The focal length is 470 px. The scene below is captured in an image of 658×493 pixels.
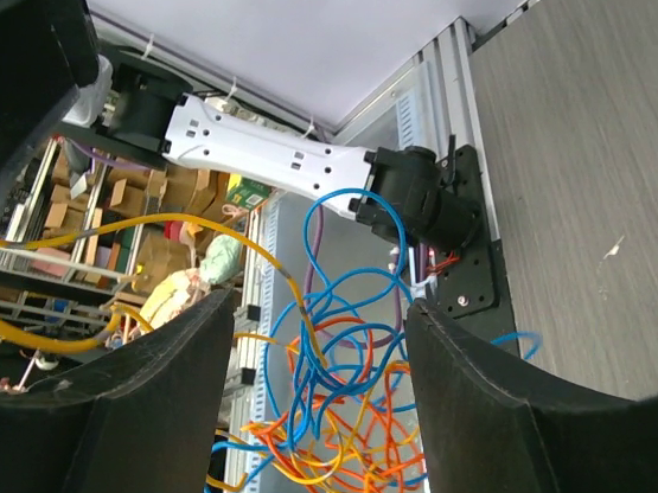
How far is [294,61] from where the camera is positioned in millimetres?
704

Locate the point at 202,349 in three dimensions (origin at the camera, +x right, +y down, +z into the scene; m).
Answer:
(-0.031, 0.025, 0.111)

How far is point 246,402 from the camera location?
824 millimetres

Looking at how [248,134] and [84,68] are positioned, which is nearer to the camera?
[84,68]

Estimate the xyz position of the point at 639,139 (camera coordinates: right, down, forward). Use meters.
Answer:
(0.262, -0.090, 0.389)

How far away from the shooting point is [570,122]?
0.447 m

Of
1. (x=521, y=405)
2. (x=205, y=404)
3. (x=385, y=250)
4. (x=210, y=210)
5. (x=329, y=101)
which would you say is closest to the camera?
(x=521, y=405)

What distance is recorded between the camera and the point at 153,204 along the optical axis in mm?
3080

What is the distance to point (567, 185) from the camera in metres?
0.432

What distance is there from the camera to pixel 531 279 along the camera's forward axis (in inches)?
17.14

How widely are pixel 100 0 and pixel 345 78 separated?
14.19 inches

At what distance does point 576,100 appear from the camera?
44.9 cm

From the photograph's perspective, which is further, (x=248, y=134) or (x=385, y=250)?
(x=385, y=250)

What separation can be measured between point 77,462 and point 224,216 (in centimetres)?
289.5

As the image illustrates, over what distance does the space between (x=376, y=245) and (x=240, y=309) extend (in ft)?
1.115

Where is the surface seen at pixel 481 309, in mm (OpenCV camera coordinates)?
(153, 64, 465)

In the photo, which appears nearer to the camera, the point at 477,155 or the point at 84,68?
the point at 84,68

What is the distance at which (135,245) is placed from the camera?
3.079 m

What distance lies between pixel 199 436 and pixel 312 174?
1.117 ft

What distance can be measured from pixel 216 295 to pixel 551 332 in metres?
0.356

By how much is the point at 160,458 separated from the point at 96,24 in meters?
0.691

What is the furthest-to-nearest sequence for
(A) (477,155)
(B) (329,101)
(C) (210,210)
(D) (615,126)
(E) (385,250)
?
(C) (210,210)
(B) (329,101)
(E) (385,250)
(A) (477,155)
(D) (615,126)

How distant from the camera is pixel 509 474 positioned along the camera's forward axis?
6.6 cm
